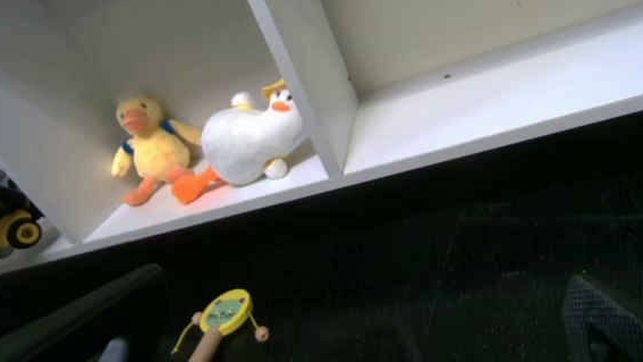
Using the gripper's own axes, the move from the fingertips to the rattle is 11.3 centimeters to the left, 21.2 centimeters down and 15.6 centimeters forward.
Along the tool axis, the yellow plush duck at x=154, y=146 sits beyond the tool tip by 32.3 centimeters.
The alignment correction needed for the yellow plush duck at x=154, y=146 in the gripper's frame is 23.6 centimeters to the left and 12.2 centimeters down.
